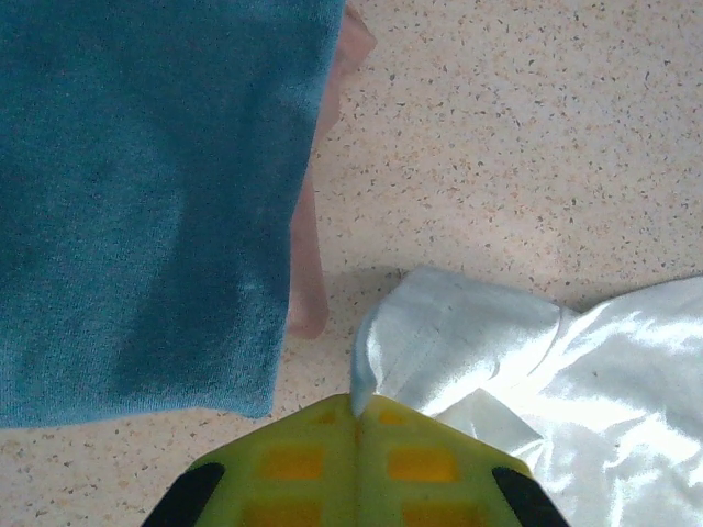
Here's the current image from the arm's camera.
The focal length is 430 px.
Estimate how far from the lens the point at <510, 402> is.
(A) 13 cm
(B) 53 cm
(C) 27 cm
Answer: C
How far into the scene is the point at <86, 385>, counting from the camera?
(A) 8 cm
(B) 5 cm
(C) 18 cm
(D) 12 cm
Answer: D
Farther one, the point at <662, 187> or the point at <311, 279>?
(A) the point at <311, 279>
(B) the point at <662, 187>
Answer: B
How far away from the viewer does the point at <486, 118> sit?
(A) 55 cm
(B) 117 cm
(C) 26 cm
(D) 12 cm
Answer: C
In this image, which is closer: the point at <37, 391> or the point at <636, 262>?
(A) the point at <37, 391>
(B) the point at <636, 262>
Answer: A
Calculate the distance from the point at <311, 279> to the point at <486, 118>.
(A) 5 cm
(B) 9 cm
(C) 16 cm
Answer: C
